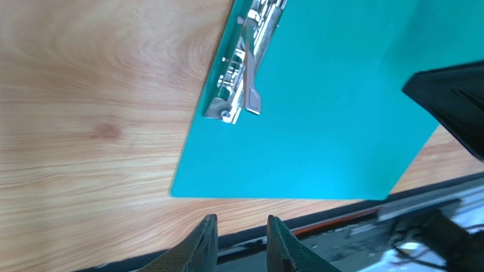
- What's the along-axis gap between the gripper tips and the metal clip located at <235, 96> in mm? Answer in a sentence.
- Counting only the direction the gripper points, the metal clip located at <235, 96> is ahead of the jaw tips by 114 mm.
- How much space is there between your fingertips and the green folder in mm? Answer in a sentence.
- The gap between the jaw tips and the green folder is about 197 mm.
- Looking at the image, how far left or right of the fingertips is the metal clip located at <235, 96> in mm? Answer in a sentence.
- The side offset from the fingertips to the metal clip located at <235, 96> works out to 6 mm left.
